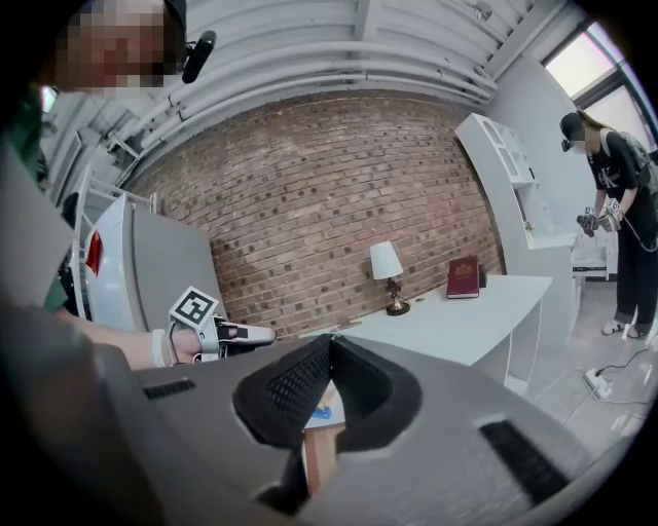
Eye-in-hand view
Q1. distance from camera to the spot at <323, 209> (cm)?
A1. 90.2 cm

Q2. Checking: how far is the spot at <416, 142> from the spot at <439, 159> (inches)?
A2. 9.0 in

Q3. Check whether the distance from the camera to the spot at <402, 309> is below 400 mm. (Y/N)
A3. N

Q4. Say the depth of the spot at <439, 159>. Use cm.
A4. 96.3 cm

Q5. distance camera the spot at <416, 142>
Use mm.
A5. 961 mm

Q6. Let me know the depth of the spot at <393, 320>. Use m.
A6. 0.710 m

